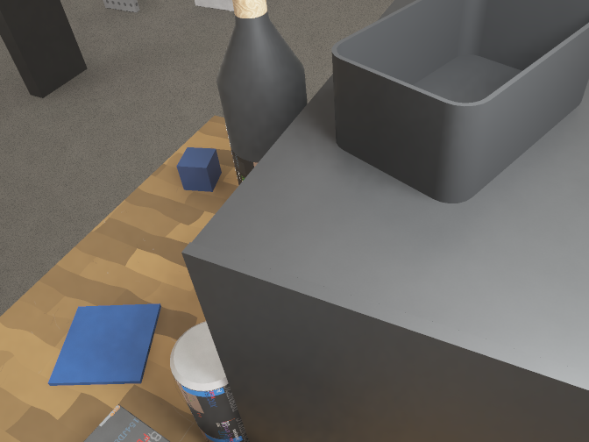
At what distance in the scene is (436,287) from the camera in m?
0.264

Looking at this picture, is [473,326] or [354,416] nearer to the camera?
[473,326]

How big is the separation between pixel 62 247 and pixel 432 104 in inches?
78.16

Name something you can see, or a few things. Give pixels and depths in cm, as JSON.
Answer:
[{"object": "tile", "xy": [107, 345], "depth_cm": 58.6}, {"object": "block", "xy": [199, 169], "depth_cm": 74.0}, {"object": "bin", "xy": [462, 70], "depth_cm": 40.5}]

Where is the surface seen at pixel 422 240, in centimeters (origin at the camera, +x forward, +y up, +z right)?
(28.7, -1.1, 7.0)

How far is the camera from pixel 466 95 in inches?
14.95

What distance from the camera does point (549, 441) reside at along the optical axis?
10.08 inches

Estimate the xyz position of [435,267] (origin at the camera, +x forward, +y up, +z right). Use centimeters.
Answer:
(27.3, -2.4, 7.3)

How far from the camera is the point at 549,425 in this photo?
0.247 meters

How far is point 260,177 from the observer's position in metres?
0.339

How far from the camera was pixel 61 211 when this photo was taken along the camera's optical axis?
2.162 metres

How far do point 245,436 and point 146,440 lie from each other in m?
0.087

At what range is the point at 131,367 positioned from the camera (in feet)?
1.848

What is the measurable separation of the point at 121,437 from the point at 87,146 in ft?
7.406

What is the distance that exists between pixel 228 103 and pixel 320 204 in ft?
0.786

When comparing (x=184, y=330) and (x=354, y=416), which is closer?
(x=354, y=416)

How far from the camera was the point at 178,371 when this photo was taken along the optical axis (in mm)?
421
